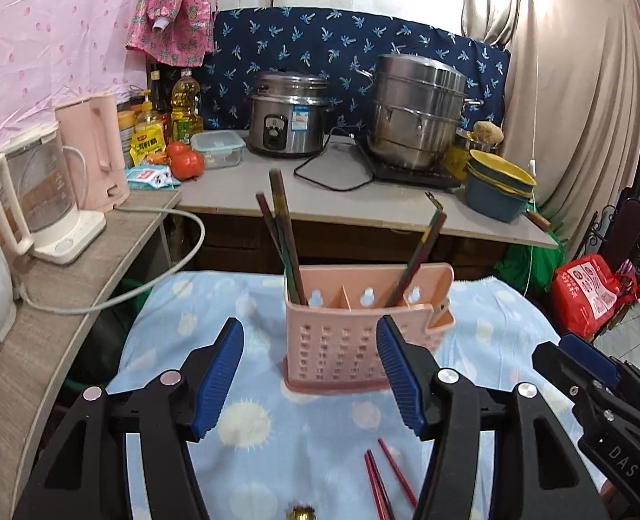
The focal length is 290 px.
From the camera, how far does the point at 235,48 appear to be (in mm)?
819

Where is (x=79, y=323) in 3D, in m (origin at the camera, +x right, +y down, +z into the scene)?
(-0.310, 0.088, 0.266)

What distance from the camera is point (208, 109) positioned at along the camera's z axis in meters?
1.006

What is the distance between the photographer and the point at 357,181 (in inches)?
30.10

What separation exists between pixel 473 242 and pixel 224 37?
113.4 cm

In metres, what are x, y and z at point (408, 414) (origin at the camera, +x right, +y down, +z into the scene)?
(0.028, 0.048, 0.076)

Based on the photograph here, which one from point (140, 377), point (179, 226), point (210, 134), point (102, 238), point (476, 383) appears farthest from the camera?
point (210, 134)

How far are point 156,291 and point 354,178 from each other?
23.35 inches

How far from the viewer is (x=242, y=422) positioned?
0.278 m

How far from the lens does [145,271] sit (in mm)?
634

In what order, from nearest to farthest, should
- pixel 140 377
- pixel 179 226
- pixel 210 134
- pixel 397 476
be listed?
pixel 397 476 < pixel 140 377 < pixel 179 226 < pixel 210 134

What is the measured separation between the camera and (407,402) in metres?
0.078

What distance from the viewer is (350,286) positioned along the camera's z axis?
309 mm

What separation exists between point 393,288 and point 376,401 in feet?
0.466

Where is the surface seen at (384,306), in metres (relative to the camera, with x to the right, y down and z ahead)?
(0.073, 0.052, 0.315)

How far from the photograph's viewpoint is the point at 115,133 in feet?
1.230

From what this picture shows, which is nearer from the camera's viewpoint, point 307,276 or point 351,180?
point 307,276

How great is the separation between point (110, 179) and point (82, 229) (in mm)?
131

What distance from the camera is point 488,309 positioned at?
429mm

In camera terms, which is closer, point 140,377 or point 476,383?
point 140,377

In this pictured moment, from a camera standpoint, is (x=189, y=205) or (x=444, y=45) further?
(x=444, y=45)

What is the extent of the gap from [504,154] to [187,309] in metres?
1.185

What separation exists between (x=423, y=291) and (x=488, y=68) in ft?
3.530
